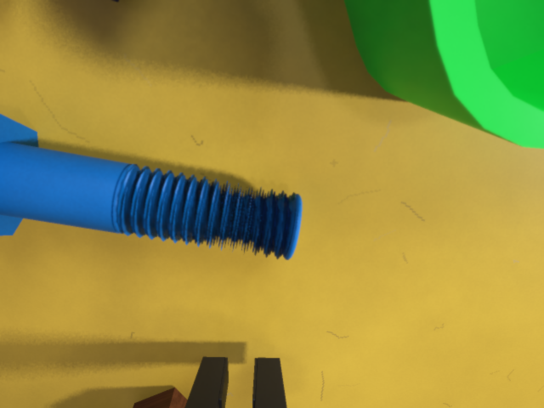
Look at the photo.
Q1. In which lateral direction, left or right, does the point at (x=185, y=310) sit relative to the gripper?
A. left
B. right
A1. A.

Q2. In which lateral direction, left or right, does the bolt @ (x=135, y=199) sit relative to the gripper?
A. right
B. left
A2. B.

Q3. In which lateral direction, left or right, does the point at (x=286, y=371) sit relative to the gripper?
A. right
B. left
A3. A.

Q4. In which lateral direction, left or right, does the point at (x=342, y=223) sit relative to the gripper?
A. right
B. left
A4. A.

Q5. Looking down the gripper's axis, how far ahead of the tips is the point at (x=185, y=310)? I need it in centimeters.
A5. 0.7 cm.

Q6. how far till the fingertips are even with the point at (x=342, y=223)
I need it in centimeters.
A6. 0.6 cm.

